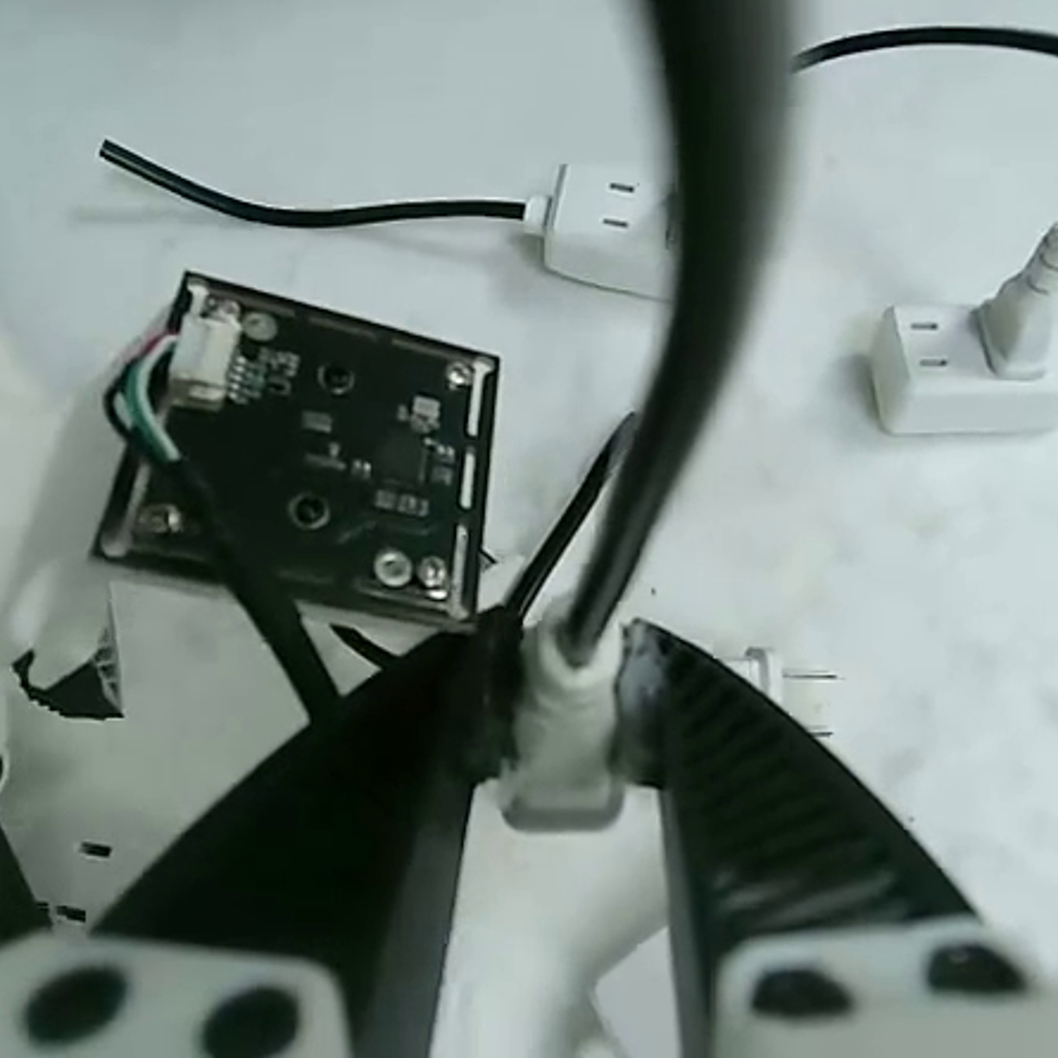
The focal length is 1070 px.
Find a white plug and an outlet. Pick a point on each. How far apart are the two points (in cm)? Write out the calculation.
White plug: at (602, 224), depth: about 28.3 cm
Outlet: at (940, 386), depth: about 25.8 cm
Offset across the image: about 9.3 cm
Depth offset = 28.3 - 25.8 = 2.5 cm
Total distance = sqrt(offset across the image^2 + depth offset^2) = sqrt(9.3^2 + 2.5^2) = 9.6 cm
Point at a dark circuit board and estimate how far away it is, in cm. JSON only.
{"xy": [338, 438], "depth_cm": 16.6}
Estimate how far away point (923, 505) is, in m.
0.265
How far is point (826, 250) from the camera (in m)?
0.307
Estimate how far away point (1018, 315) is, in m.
0.249
